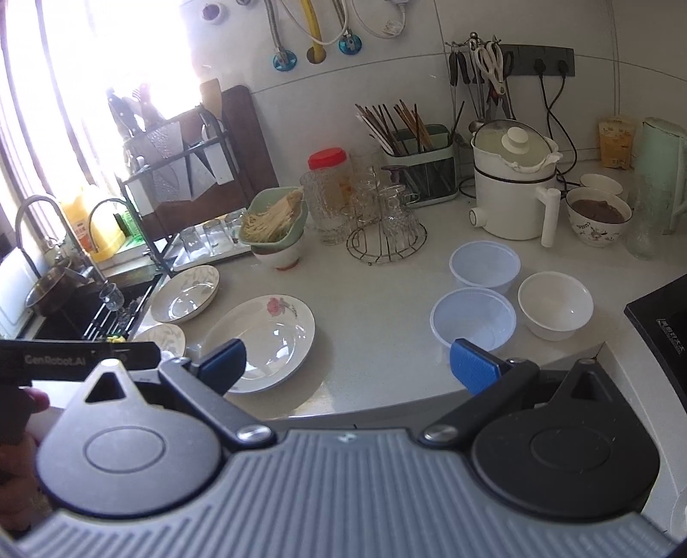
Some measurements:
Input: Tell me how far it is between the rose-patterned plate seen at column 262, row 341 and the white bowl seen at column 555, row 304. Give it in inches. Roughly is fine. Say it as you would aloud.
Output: nineteen inches
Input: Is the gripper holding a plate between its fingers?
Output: No, it's empty.
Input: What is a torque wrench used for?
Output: It tightens nuts and bolts to a specific torque.
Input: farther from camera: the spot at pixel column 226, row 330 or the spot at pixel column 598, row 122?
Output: the spot at pixel column 598, row 122
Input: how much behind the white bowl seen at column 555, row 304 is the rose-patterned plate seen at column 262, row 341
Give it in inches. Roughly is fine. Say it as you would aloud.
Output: three inches
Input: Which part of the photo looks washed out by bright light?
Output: The window at the upper left.
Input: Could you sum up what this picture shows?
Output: A black two-fingered gripper is held over a pale kitchen counter with plates, bowls, glassware, utensils and a white electric pot.
